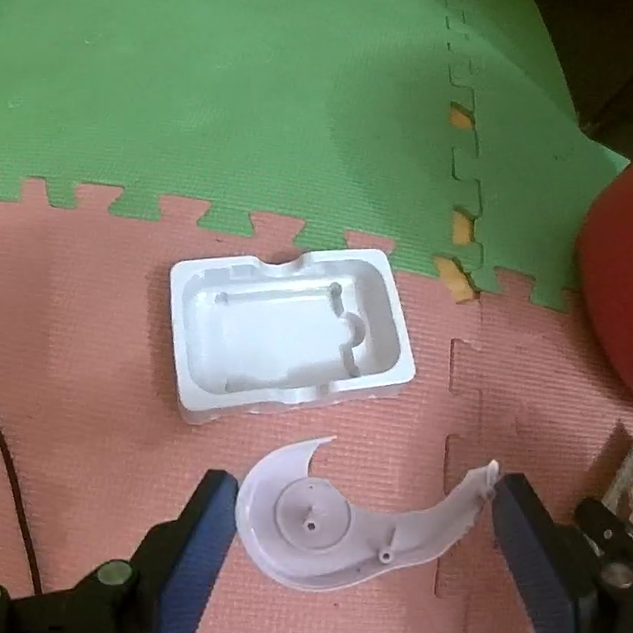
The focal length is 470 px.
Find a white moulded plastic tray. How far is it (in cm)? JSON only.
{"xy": [314, 328], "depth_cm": 24.8}
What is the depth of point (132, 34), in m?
0.285
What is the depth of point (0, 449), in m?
0.192
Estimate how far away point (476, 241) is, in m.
0.307
